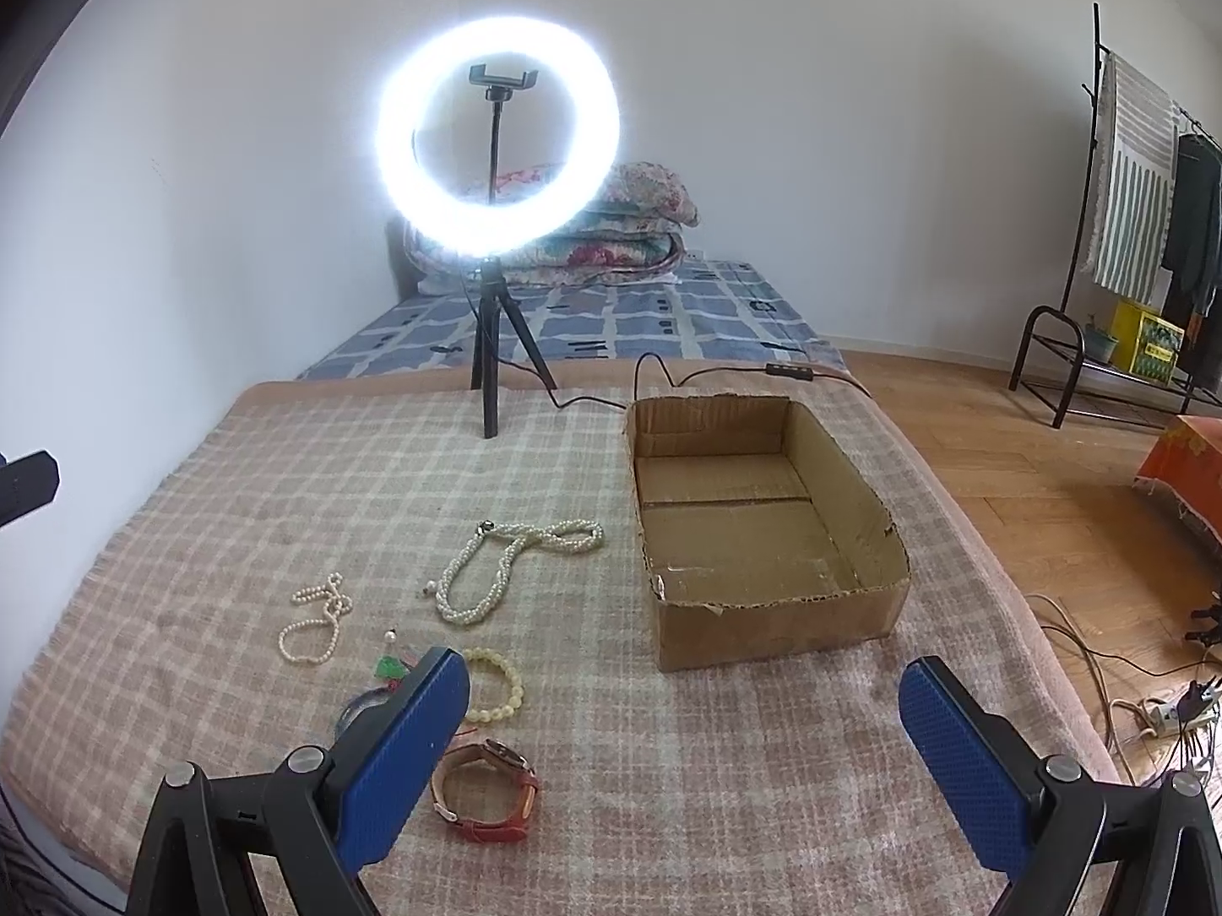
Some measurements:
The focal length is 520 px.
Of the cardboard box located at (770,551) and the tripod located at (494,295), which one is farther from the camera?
tripod
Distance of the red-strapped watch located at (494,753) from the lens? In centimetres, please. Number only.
24.4
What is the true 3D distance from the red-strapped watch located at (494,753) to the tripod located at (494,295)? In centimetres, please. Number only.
48.8
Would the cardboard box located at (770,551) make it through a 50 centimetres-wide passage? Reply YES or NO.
YES.
